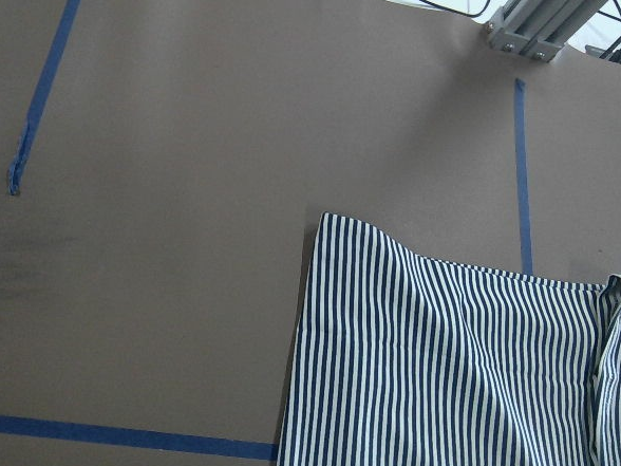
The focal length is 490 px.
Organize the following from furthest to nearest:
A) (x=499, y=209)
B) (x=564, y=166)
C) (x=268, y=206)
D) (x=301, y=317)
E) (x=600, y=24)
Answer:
1. (x=600, y=24)
2. (x=564, y=166)
3. (x=499, y=209)
4. (x=268, y=206)
5. (x=301, y=317)

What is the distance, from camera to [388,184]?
0.404 metres

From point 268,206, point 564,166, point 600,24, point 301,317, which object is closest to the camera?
point 301,317

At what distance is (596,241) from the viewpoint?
432 millimetres

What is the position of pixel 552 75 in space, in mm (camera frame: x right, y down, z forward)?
(236, -154, 485)

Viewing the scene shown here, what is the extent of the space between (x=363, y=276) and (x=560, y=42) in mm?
300

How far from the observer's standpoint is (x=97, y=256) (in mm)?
333

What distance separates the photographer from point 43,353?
306 millimetres

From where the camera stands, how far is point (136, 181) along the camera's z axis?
0.357 meters

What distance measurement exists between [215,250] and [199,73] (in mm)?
151

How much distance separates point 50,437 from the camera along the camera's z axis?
291 mm

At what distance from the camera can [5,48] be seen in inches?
14.50

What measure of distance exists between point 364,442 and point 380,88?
11.37 inches

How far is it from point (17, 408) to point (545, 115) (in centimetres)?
48.5

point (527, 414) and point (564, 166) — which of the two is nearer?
point (527, 414)

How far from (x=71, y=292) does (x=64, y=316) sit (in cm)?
1.6

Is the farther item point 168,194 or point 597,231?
point 597,231

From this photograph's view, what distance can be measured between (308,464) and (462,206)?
235 millimetres

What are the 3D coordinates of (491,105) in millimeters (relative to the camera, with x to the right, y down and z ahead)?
(166, -117, 455)

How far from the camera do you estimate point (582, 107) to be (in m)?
0.480

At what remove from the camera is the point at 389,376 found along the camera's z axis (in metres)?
0.348

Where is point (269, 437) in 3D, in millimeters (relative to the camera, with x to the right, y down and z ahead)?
(-27, 134, 319)
